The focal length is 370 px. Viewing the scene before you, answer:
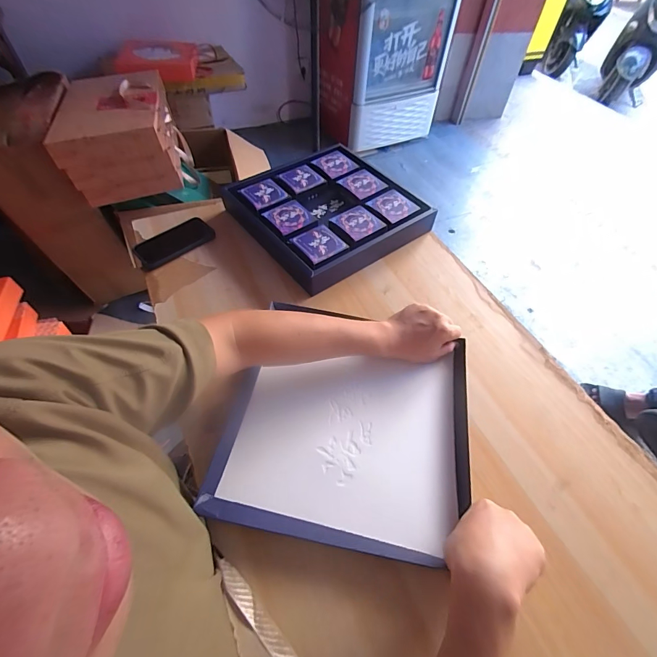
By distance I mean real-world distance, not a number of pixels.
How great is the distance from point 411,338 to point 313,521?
0.988 feet

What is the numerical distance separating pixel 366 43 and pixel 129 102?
1274 mm

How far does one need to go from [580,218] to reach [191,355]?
2.72 meters

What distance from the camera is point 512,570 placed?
33.8cm

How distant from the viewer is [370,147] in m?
2.56

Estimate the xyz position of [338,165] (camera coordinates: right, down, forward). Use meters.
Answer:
(0.025, -0.397, 0.902)

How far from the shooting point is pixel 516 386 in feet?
2.03

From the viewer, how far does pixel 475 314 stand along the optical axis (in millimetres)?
707

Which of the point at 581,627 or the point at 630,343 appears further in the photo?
the point at 630,343

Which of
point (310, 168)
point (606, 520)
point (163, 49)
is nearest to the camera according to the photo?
point (606, 520)

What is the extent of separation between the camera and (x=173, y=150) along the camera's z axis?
52.11 inches

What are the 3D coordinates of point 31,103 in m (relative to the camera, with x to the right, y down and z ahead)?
(-0.951, -0.720, 1.183)

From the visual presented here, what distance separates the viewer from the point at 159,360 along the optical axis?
39.2cm

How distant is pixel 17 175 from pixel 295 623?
142.7 centimetres

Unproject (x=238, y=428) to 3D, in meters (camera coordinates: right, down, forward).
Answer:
(-0.131, 0.145, 0.540)

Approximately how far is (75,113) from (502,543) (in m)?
1.51

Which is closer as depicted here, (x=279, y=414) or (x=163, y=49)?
(x=279, y=414)

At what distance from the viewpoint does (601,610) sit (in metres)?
0.43

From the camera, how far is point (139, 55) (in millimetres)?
1871

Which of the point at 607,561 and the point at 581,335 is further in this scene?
the point at 581,335

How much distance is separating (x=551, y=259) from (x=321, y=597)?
6.900 feet

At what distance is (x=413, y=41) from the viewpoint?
2204 mm

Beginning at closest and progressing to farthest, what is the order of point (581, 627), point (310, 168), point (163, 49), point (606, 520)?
point (581, 627)
point (606, 520)
point (310, 168)
point (163, 49)
